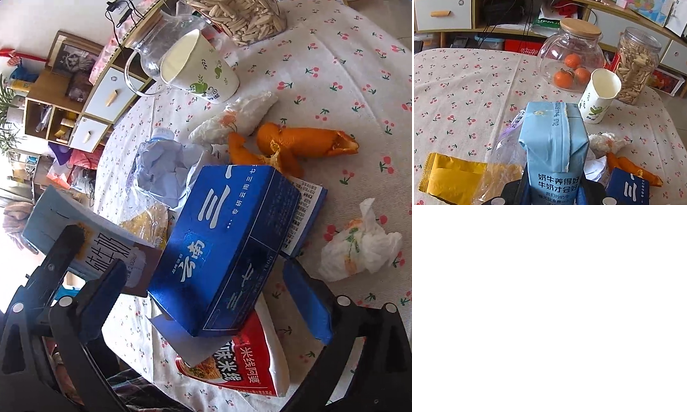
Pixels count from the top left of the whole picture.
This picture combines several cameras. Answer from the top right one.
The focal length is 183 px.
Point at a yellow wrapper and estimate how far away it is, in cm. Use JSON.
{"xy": [451, 182], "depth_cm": 18.0}
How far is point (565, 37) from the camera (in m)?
0.31
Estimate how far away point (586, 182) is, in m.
0.10
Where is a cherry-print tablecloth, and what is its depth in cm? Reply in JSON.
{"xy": [439, 105], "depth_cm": 28.7}
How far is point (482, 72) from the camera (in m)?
0.36
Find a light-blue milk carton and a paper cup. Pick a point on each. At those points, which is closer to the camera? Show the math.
Light-blue milk carton: pixel (554, 146), depth ≈ 8.3 cm
Paper cup: pixel (602, 96), depth ≈ 27.0 cm
Comparison: 8.3 < 27.0
Closer to the camera: light-blue milk carton
